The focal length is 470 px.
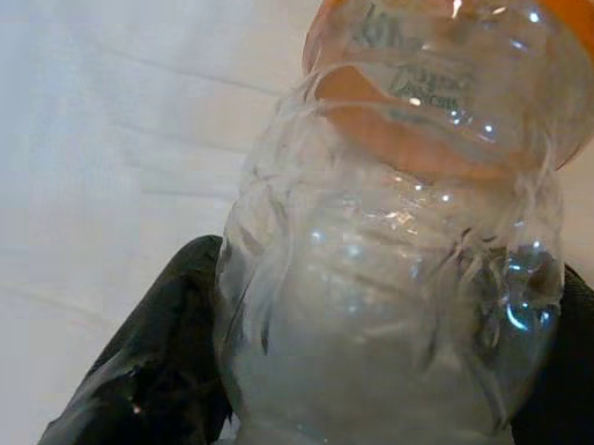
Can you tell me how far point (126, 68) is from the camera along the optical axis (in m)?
0.15

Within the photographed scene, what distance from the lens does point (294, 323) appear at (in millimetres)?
68

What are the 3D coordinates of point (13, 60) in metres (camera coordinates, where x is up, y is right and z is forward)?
(0.054, -0.095, 0.161)

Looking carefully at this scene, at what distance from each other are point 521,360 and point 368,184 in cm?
3.5

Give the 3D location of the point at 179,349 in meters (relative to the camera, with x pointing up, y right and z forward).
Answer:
(-0.018, -0.016, 0.067)

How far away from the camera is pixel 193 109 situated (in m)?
0.14

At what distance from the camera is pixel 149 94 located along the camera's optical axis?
144 mm

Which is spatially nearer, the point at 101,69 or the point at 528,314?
the point at 528,314

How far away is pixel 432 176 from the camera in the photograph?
0.240 ft

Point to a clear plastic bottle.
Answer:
[400, 238]

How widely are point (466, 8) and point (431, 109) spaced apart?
20 millimetres

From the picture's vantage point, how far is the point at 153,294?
74mm

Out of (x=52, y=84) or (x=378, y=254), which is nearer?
(x=378, y=254)

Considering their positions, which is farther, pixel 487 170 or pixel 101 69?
pixel 101 69

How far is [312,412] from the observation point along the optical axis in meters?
0.07

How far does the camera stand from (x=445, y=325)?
6.5 centimetres

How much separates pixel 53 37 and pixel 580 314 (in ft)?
0.56

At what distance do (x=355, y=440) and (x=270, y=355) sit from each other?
0.02 metres
